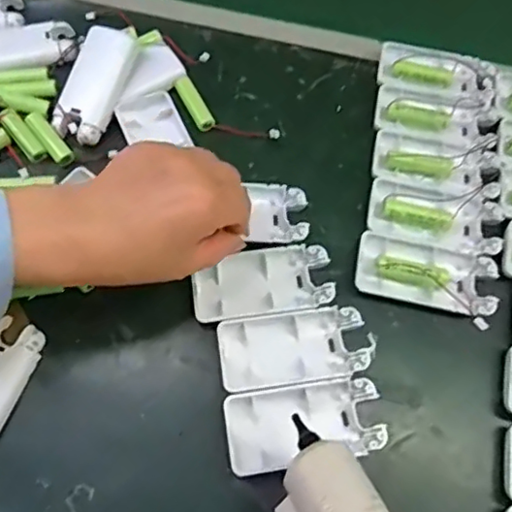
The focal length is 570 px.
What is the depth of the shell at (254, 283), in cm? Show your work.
Endpoints: (193, 305), (335, 284)
Actual size ≈ 9.9 cm
Size in pixels = √((335 − 193)² + (305 − 284)²) = 144 px
Distance = focal length × actual size ÷ size in pixels = 570 × 9.9 ÷ 144 = 39.2 cm
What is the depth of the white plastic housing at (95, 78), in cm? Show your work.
Endpoints: (127, 29), (78, 143)
Actual size ≈ 10.0 cm
Size in pixels = √((127 − 78)² + (143 − 29)²) = 124 px
Distance = focal length × actual size ÷ size in pixels = 570 × 10.0 ÷ 124 = 46.0 cm
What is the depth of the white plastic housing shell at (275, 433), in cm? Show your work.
Endpoints: (228, 450), (387, 427)
Actual size ≈ 9.9 cm
Size in pixels = √((387 − 228)² + (450 − 427)²) = 161 px
Distance = focal length × actual size ÷ size in pixels = 570 × 9.9 ÷ 161 = 35.0 cm
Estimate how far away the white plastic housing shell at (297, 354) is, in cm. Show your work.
Endpoints: (220, 358), (374, 337)
Actual size ≈ 10.2 cm
Size in pixels = √((374 − 220)² + (358 − 337)²) = 155 px
Distance = focal length × actual size ÷ size in pixels = 570 × 10.2 ÷ 155 = 37.5 cm
